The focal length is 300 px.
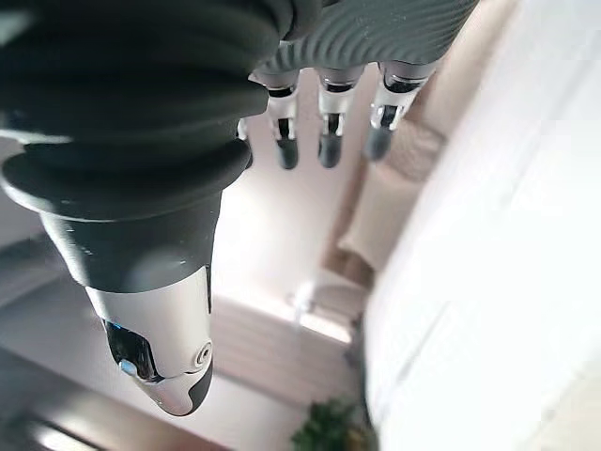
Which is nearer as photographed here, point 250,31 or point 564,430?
point 250,31

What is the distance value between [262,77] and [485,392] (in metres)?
0.745

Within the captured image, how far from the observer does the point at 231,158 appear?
68 millimetres

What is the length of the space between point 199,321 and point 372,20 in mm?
100

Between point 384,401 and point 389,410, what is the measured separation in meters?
0.055

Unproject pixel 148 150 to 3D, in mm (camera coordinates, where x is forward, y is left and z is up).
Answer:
(51, 24, 15)

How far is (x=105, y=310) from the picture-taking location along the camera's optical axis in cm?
6.9

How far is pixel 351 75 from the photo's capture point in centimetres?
15.7

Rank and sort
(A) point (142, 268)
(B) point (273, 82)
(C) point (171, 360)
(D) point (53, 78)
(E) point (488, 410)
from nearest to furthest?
(D) point (53, 78) → (A) point (142, 268) → (C) point (171, 360) → (B) point (273, 82) → (E) point (488, 410)

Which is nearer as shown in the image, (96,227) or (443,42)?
(96,227)

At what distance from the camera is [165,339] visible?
80mm

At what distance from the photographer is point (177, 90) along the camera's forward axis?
0.161 feet

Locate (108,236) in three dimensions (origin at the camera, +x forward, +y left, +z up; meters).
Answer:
(0.054, 0.032, 0.000)

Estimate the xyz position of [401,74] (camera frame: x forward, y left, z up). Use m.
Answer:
(0.110, -0.041, 0.060)

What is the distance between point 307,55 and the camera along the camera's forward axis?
3.81 inches

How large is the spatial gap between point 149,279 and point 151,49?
4.5cm

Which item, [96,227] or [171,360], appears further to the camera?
[171,360]

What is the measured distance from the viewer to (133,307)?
0.070 m

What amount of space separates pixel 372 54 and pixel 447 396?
850 mm

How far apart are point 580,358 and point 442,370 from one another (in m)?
0.369

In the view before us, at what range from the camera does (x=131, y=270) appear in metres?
0.062

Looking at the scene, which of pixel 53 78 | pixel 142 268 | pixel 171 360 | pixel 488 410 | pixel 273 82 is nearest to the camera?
pixel 53 78

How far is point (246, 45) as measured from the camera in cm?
5.9
